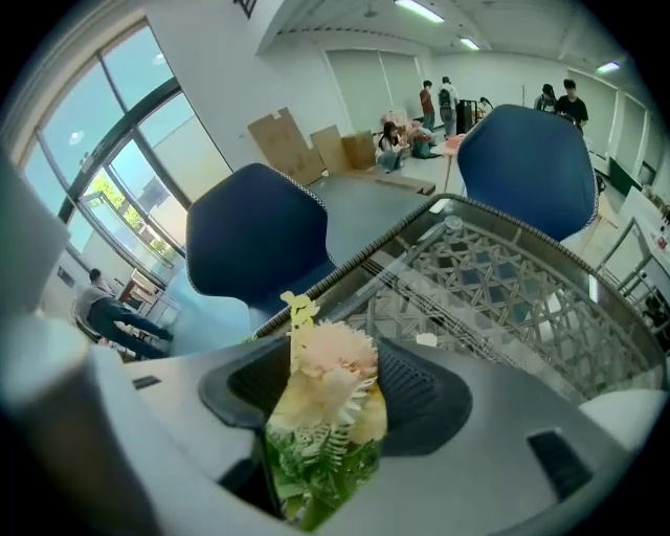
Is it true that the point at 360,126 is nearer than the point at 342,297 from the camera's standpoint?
No

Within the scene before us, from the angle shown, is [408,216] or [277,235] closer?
[408,216]

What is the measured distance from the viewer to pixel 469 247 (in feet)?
0.616

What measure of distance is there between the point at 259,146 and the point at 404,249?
2692mm

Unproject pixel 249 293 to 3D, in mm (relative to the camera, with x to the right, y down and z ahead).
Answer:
(-302, 107, 520)

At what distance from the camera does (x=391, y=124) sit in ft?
6.214

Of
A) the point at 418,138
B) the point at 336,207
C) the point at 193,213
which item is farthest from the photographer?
the point at 418,138

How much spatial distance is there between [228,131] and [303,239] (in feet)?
8.827

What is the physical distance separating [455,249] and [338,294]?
18.3 centimetres

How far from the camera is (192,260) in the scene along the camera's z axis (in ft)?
1.234

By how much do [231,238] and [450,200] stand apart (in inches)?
21.16

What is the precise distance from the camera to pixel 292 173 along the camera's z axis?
91.54 inches

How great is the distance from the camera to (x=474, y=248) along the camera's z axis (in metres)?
0.183

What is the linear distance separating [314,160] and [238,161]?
1.252 metres

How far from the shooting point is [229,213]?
0.386 m

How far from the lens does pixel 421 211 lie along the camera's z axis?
25.6 centimetres

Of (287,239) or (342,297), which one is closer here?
(342,297)

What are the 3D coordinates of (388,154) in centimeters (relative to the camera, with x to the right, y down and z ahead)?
(91.8, -182.9, 225.0)

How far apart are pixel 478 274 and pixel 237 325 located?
153.2 centimetres

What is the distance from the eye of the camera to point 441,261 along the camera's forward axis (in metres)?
0.194

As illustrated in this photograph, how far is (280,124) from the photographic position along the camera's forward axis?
1.841 m

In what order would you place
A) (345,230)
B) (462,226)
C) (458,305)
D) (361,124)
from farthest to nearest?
(361,124) → (345,230) → (462,226) → (458,305)

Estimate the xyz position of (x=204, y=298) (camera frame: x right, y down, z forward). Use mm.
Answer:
(-1565, 426, 1573)
